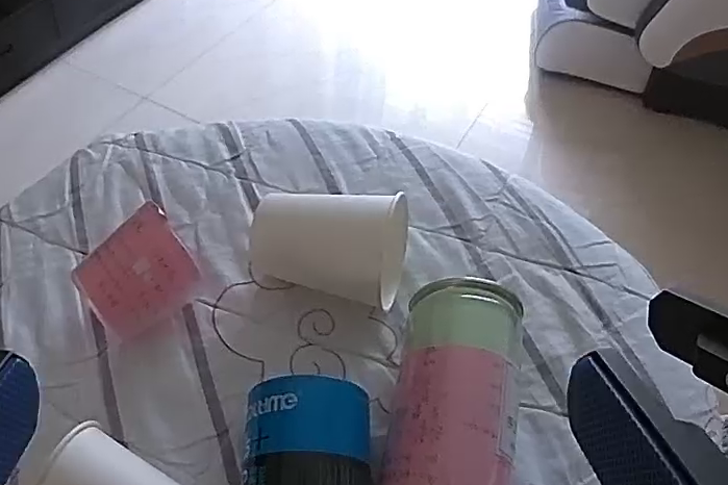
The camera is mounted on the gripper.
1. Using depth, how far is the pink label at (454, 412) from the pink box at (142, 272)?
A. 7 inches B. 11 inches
A. 7 inches
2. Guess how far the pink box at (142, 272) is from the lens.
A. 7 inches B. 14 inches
B. 14 inches
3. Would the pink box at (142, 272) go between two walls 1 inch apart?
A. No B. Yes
A. No
